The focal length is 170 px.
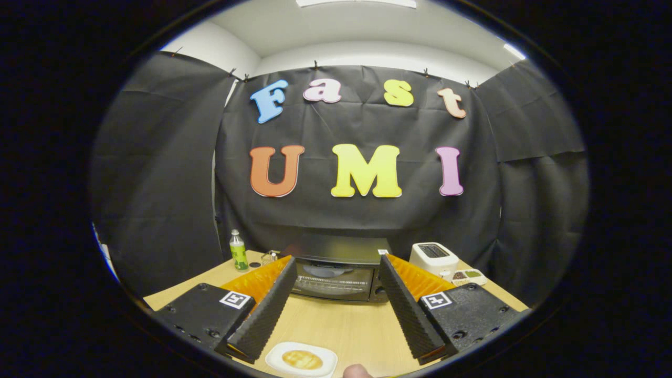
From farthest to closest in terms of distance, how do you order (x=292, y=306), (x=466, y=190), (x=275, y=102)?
(x=275, y=102), (x=466, y=190), (x=292, y=306)

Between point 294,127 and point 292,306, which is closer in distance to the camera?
point 292,306

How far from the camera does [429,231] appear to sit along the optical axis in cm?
78.0

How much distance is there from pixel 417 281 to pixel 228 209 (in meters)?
1.023

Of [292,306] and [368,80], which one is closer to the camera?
[292,306]

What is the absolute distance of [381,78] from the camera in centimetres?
82.1

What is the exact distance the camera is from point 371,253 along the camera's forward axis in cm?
45.8

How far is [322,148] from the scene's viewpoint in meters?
0.851

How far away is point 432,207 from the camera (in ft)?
2.522

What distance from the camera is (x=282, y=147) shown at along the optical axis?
851mm

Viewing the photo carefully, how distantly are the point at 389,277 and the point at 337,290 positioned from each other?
0.399 metres

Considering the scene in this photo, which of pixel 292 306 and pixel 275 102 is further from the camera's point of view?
pixel 275 102

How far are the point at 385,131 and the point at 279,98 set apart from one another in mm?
675

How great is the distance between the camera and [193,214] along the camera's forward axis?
0.661m

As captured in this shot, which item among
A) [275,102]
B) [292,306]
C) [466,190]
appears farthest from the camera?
[275,102]

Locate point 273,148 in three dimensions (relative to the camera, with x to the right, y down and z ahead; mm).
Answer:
(-366, -294, 850)

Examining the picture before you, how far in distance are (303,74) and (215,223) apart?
1.220 metres

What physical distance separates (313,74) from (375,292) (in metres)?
1.326

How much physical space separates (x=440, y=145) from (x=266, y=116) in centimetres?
101.4

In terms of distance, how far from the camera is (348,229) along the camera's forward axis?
77.9 centimetres

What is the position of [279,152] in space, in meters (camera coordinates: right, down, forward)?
(-0.329, -0.267, 0.850)

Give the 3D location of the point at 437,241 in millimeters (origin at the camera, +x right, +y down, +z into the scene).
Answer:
(512, 274, 779)

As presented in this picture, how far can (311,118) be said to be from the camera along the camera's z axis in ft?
2.779
